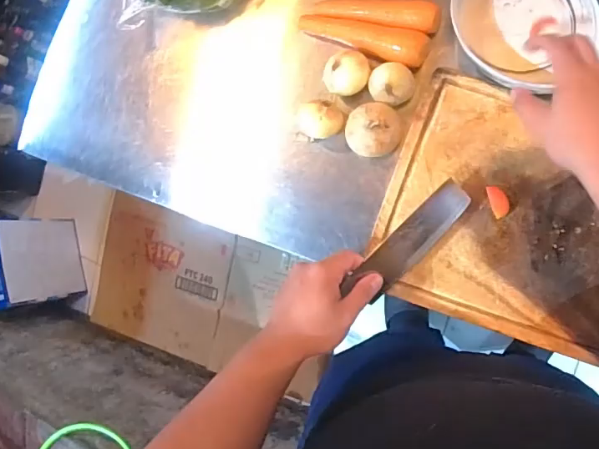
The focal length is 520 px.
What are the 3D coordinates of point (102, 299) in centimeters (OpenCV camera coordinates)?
(-69.8, 23.5, 169.0)

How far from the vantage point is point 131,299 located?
1644mm

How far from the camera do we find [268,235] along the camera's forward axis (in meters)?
0.728

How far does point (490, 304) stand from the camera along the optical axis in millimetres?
595

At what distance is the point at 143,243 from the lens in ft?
5.432

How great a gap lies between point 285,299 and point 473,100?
0.337 m

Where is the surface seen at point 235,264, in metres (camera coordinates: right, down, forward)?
(-0.196, 0.117, 1.557)

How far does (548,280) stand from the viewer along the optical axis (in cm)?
57.5

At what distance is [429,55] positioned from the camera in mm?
664

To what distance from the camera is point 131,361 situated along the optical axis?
4.855ft

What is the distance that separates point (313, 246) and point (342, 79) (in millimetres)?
226

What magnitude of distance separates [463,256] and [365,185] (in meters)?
0.159

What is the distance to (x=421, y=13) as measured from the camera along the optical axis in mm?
637

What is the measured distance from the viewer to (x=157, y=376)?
141.4cm

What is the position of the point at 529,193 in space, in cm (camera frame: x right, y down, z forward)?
(27.9, -4.2, 59.0)

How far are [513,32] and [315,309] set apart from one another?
43.6 centimetres
